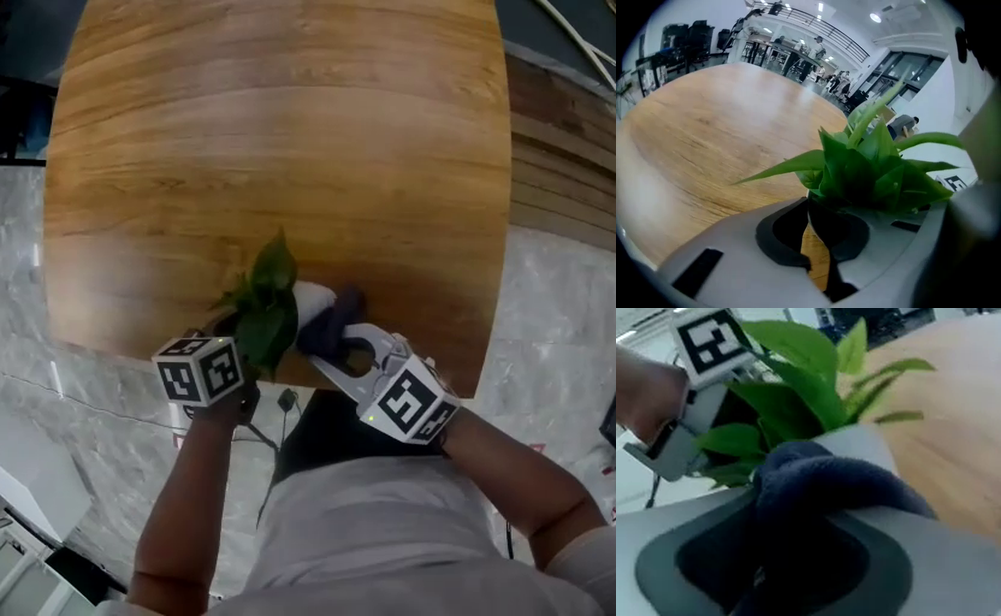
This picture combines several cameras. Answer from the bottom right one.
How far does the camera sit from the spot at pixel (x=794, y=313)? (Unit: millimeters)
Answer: About 2744 mm.
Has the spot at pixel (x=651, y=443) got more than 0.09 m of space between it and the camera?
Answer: yes
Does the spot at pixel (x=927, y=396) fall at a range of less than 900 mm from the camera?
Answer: yes
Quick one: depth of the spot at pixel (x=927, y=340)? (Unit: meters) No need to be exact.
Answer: Estimated at 0.64 m.
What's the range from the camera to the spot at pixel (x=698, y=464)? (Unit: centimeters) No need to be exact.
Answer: I'd estimate 19 cm.
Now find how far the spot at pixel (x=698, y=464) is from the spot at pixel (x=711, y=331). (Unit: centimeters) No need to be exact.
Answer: Roughly 12 cm in a straight line.
